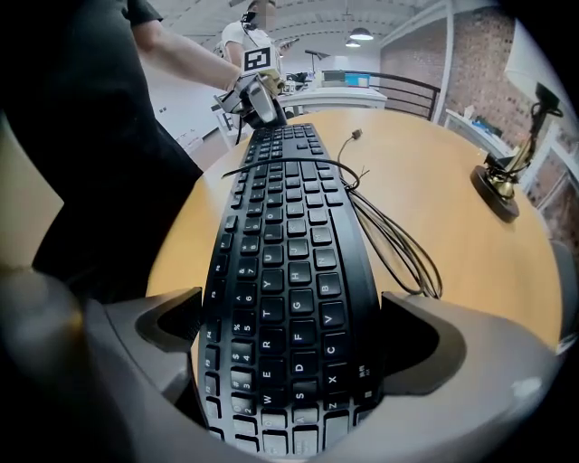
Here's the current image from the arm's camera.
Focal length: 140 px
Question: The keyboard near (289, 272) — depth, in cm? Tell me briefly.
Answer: From the viewpoint of this photo, the keyboard near (289, 272) is 10.0 centimeters away.

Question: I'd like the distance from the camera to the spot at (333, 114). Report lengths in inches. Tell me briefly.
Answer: Relative to the camera, the spot at (333, 114) sits at a depth of 14.6 inches.

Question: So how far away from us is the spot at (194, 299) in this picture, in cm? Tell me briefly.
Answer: In camera coordinates, the spot at (194, 299) has a depth of 8.4 centimeters.

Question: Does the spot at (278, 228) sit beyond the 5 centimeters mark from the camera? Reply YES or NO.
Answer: YES

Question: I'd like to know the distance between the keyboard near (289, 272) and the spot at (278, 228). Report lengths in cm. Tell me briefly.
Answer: Measured in 3D, the distance from the keyboard near (289, 272) to the spot at (278, 228) is 3.8 centimeters.

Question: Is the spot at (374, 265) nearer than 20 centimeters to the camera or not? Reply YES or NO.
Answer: YES

